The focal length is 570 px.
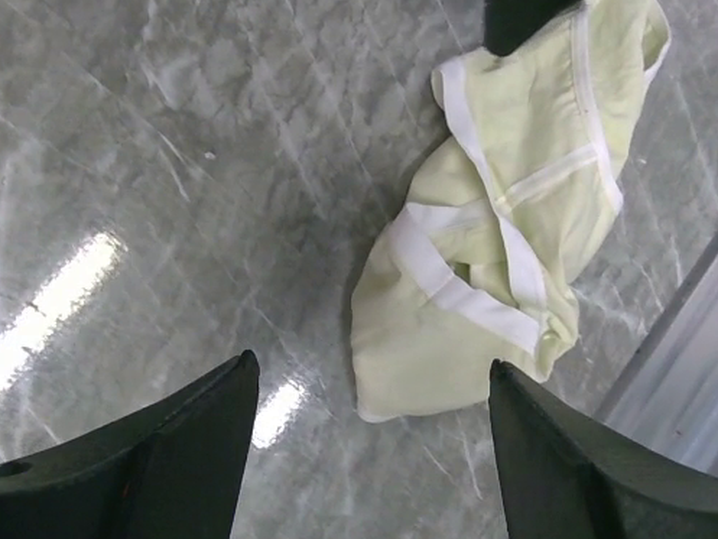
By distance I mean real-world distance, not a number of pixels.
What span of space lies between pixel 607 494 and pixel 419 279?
18.6 cm

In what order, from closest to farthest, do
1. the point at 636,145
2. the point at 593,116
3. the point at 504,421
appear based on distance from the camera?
the point at 504,421, the point at 593,116, the point at 636,145

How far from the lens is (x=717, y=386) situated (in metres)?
0.348

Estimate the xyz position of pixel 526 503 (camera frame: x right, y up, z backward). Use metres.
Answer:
(0.032, -0.044, -0.102)

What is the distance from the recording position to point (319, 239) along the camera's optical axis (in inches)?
10.97

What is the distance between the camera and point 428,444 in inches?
11.63

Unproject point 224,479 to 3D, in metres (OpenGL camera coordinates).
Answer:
(-0.029, -0.045, -0.121)

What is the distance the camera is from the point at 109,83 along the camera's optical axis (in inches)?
9.97

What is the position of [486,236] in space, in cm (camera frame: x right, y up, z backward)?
(6.7, 1.7, -29.4)

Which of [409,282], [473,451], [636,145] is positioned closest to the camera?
[409,282]

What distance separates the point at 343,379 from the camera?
28.3 cm

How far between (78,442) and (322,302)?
0.628ft

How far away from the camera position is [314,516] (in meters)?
0.280

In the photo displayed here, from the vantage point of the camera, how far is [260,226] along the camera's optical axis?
27.1 cm

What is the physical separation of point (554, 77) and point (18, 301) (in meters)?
0.266

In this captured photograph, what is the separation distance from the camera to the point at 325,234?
0.916ft

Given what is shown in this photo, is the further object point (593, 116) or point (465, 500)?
point (465, 500)

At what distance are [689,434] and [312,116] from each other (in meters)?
0.302

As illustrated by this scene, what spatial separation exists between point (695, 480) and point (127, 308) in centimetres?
23.7

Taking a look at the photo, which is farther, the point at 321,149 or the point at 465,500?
the point at 465,500

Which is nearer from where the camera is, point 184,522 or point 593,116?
point 184,522

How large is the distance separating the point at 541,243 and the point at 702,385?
6.85 inches

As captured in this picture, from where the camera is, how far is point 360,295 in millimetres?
268
